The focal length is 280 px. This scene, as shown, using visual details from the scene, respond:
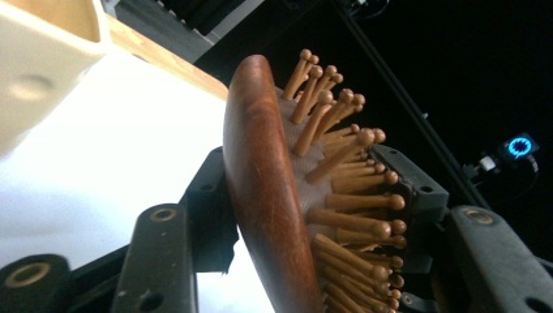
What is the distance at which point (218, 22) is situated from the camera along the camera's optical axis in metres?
2.308

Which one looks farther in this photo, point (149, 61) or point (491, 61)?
point (491, 61)

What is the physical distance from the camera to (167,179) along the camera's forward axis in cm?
29.5

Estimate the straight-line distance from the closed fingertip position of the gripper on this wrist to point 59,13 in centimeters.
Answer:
17.3

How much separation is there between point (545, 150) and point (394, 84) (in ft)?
1.731

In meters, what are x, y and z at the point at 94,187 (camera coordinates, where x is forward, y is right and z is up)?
(0.222, -0.143, -0.024)

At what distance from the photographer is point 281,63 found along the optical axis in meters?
1.363

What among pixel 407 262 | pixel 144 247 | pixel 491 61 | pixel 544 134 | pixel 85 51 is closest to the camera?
pixel 144 247

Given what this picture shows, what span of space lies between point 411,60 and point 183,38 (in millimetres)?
1623

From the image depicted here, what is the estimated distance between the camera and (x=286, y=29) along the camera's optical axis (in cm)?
133.5

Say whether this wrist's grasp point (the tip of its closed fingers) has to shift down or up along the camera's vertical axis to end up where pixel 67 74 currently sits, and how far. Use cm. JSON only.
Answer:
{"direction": "up", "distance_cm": 4.7}

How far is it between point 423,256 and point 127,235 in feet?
0.709

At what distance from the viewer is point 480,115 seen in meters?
0.998

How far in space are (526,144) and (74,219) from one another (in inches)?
47.59

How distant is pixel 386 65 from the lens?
114.7 cm

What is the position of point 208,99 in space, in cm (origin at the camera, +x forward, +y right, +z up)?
(47.7, -11.5, 9.6)

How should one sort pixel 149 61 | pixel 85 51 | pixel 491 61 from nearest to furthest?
pixel 85 51, pixel 149 61, pixel 491 61

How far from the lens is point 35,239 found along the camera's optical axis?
171 mm

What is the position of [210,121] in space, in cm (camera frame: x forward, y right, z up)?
(44.3, -10.3, 5.5)

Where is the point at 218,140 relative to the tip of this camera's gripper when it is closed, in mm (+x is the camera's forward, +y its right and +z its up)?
(318, -98, 33)

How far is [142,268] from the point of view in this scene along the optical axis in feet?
0.176

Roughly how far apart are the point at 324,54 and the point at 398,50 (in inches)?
12.41

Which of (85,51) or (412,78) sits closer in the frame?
(85,51)

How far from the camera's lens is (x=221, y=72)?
140.4 cm

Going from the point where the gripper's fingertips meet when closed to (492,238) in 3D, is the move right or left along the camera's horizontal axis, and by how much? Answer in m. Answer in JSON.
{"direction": "right", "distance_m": 0.038}

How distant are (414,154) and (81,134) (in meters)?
1.072

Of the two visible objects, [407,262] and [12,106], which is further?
[12,106]
